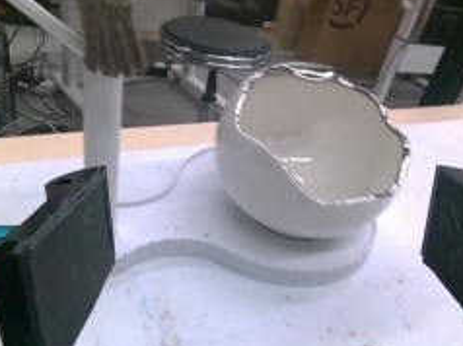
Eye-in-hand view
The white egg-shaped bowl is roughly 12.3 centimetres across.
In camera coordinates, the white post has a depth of 22.3 centimetres.
